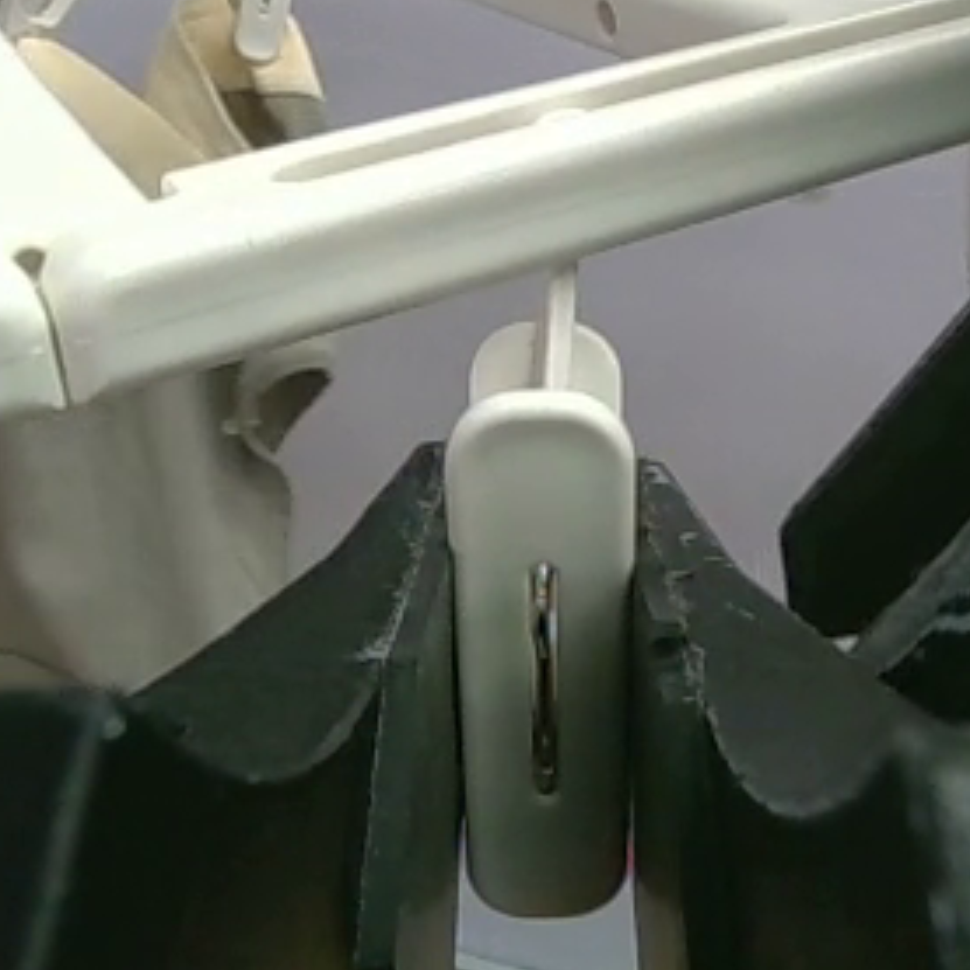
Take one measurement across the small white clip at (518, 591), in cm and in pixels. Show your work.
Actual size: about 1.4 cm
Edges: (456, 591), (628, 591)
Apparent size = 628 - 456 = 172 px
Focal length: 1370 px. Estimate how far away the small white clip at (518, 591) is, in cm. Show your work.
Depth = focal length * actual size / apparent size = 1370 * 1.4 / 172 = 11.2 cm
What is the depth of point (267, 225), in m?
0.11
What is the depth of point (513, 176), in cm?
11.6
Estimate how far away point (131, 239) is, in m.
0.10
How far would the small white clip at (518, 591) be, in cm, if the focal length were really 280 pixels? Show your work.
Depth = focal length * actual size / apparent size = 280 * 1.4 / 172 = 2.3 cm
